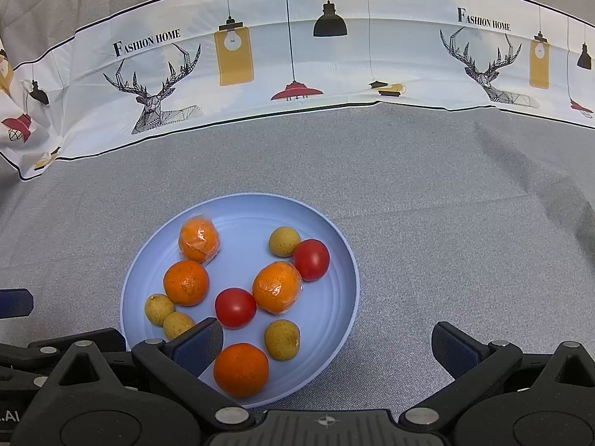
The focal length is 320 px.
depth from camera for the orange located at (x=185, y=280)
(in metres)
0.238 m or so.

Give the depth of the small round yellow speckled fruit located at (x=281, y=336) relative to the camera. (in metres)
0.219 m, roughly.

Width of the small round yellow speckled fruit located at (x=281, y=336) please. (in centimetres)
About 2.5 cm.

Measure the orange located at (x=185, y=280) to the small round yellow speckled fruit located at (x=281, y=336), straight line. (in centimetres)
9.0 cm or so.

